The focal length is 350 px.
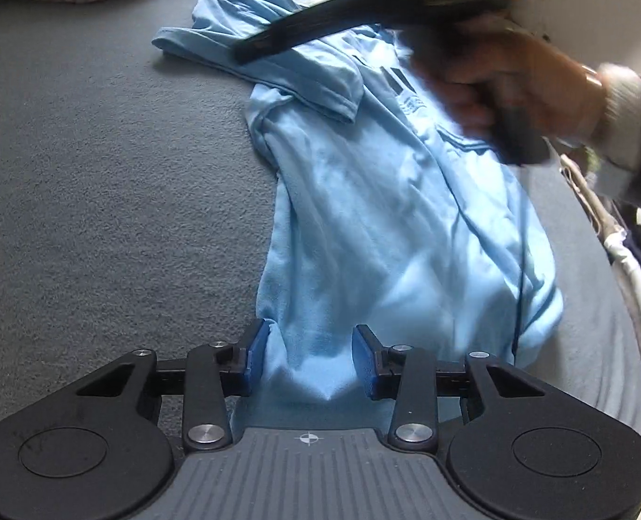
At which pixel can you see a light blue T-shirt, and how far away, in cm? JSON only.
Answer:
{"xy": [384, 204], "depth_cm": 24.3}

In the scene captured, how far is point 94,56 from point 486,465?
30.8 cm

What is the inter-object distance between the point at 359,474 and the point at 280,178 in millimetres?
181

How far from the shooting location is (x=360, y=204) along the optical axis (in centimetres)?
23.0

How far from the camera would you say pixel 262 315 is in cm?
16.1

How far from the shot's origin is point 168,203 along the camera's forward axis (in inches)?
6.51

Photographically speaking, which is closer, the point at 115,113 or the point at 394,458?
the point at 394,458

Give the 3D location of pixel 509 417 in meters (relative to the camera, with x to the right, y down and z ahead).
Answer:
(0.042, 0.035, 0.064)

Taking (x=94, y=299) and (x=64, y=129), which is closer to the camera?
(x=94, y=299)

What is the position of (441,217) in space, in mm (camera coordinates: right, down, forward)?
(99, -34, 272)

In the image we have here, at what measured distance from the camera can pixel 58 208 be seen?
13.3 centimetres

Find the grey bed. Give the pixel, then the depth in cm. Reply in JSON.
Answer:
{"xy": [89, 185], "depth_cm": 14.7}

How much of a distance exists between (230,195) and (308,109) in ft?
0.381

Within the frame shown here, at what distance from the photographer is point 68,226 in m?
0.133

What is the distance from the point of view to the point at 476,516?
1.62 inches

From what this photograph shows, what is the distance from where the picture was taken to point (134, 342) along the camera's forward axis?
0.128 metres

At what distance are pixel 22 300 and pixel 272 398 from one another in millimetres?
118

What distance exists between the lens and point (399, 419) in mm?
68

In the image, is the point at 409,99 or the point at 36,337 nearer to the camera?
the point at 36,337
